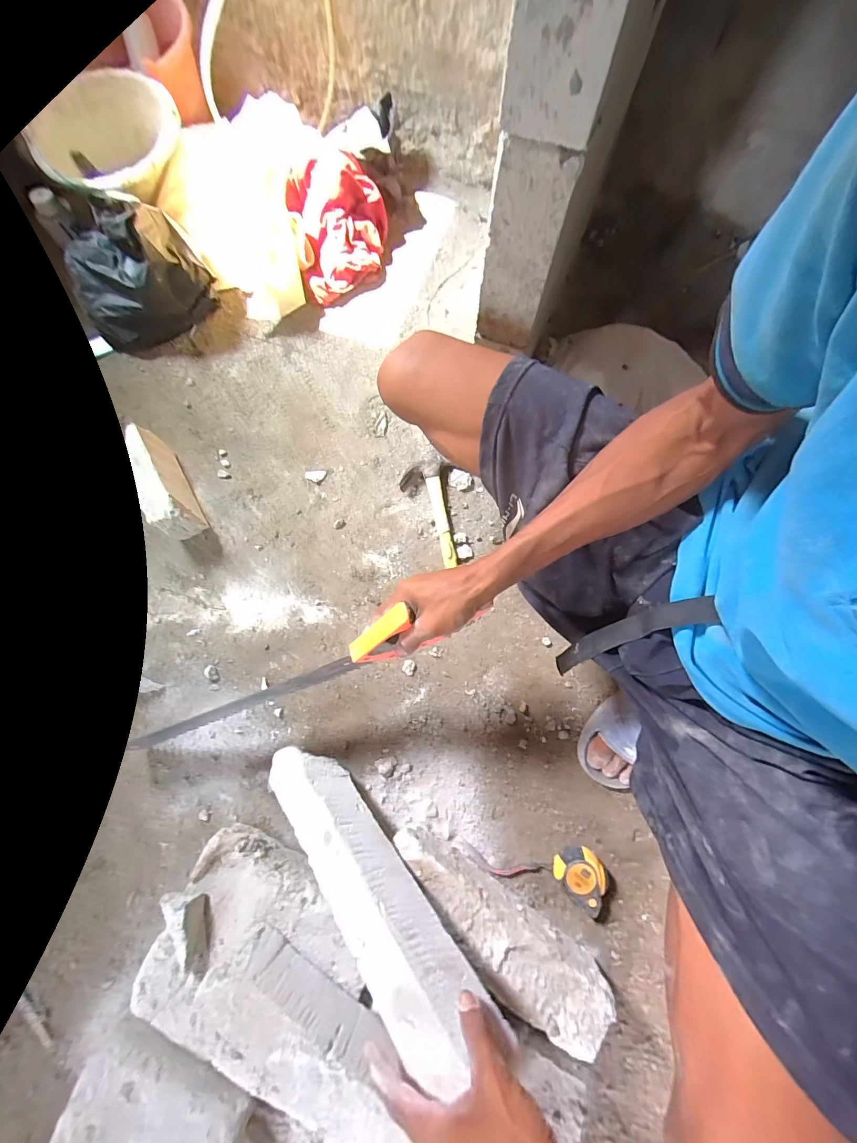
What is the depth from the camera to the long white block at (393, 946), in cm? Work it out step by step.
Opposite edges: (283, 748), (463, 1092)
Physical size across the line of sight ≈ 44.7 cm
Size in pixels = √((463 - 283)² + (1092 - 748)²) = 388 px
Focal length ≈ 400 px
Depth = focal length · physical size / size in pixels = 400 · 44.7 / 388 = 46.1 cm
